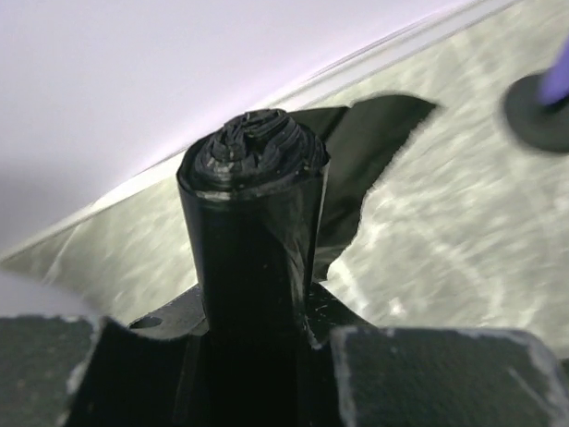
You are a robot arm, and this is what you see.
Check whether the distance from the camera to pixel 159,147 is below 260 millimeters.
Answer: No
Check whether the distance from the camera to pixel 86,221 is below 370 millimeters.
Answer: No
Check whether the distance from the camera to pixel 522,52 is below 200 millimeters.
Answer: No
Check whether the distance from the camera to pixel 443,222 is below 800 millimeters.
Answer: Yes
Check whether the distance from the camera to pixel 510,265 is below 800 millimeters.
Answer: Yes
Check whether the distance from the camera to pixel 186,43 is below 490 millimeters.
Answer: Yes
